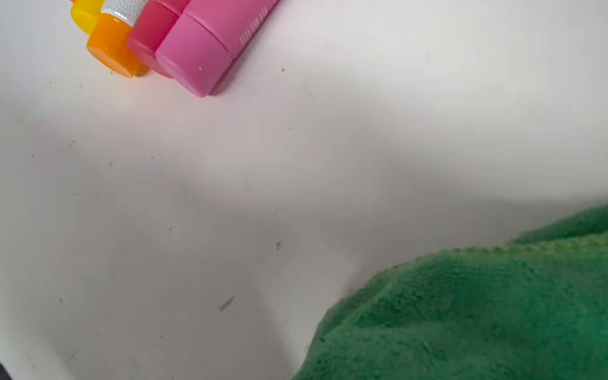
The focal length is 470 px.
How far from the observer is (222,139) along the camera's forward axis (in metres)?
0.23

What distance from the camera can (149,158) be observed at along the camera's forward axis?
0.25 m

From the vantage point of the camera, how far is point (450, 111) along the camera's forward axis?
17.1 cm

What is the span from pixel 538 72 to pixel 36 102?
1.007 feet

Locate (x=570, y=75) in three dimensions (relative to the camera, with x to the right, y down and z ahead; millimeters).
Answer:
(84, -33, 155)

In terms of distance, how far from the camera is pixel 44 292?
25.4 centimetres

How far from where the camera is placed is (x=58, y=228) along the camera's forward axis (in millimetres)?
268

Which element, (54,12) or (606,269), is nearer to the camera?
(606,269)

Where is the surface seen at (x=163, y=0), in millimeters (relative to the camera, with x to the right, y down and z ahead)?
(-67, -82, 237)

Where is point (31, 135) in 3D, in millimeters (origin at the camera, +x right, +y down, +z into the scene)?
(-179, -32, 316)

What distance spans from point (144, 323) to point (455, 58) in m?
0.17

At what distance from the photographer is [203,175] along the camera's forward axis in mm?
223

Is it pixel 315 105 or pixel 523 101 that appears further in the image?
pixel 315 105

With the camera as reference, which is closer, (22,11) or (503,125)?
(503,125)

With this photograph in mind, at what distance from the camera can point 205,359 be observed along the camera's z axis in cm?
18.7

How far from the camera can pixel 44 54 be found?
13.47 inches

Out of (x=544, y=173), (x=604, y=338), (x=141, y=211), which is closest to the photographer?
(x=604, y=338)

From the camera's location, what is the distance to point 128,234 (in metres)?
0.24

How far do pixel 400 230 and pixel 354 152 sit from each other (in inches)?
1.43

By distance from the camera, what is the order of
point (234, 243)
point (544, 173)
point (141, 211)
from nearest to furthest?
point (544, 173) < point (234, 243) < point (141, 211)

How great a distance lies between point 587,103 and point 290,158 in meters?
0.11

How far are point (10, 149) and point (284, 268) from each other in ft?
0.79

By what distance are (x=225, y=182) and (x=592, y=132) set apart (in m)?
0.14
